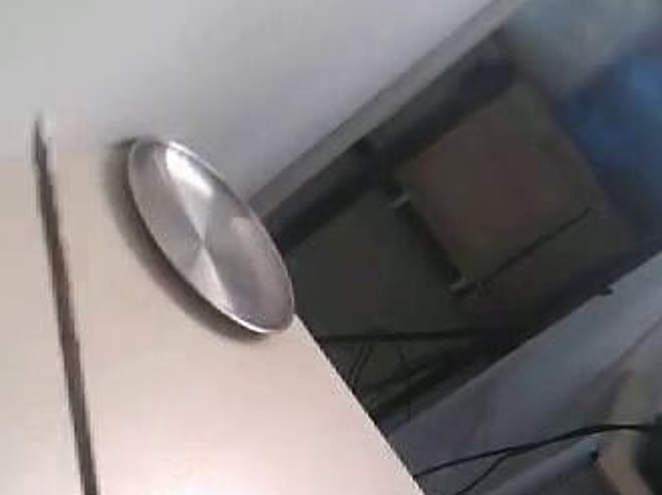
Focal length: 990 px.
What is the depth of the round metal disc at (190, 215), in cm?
86.4
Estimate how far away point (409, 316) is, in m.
3.828
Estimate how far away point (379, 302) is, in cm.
365.7
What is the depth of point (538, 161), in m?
3.866
